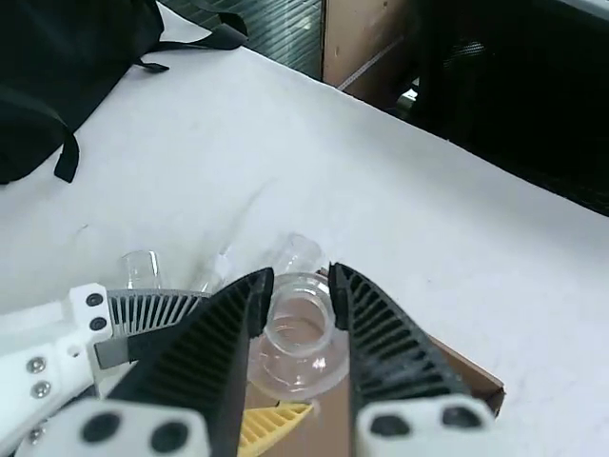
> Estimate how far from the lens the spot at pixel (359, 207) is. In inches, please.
Looking through the camera, the spot at pixel (359, 207) is about 18.2 inches away.
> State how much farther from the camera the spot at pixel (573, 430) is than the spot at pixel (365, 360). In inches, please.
The spot at pixel (573, 430) is farther from the camera than the spot at pixel (365, 360) by 9.2 inches.
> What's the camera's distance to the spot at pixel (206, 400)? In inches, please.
Relative to the camera, the spot at pixel (206, 400) sits at a depth of 3.3 inches.
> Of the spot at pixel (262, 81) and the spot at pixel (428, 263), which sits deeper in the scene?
Comparing the spot at pixel (428, 263) and the spot at pixel (262, 81), the more distant object is the spot at pixel (262, 81).
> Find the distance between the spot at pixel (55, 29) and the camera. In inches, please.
The spot at pixel (55, 29) lies at roughly 18.7 inches from the camera.
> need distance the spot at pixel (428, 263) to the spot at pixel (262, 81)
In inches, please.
The segment joining the spot at pixel (428, 263) and the spot at pixel (262, 81) has a length of 13.8 inches.
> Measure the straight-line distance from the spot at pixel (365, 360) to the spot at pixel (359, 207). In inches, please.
The distance separating the spot at pixel (365, 360) and the spot at pixel (359, 207) is roughly 14.7 inches.
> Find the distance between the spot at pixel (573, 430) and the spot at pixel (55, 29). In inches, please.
distance from the spot at pixel (573, 430) to the spot at pixel (55, 29) is roughly 24.9 inches
